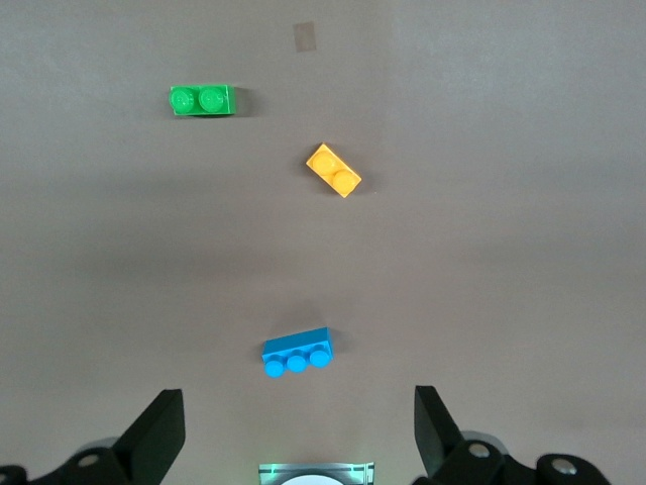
The block at <324, 162> less wide than 0.5 inches?
A) Yes B) No
B
Find the depth of the block at <324, 162>.
A) 11 inches B) 28 inches C) 18 inches
C
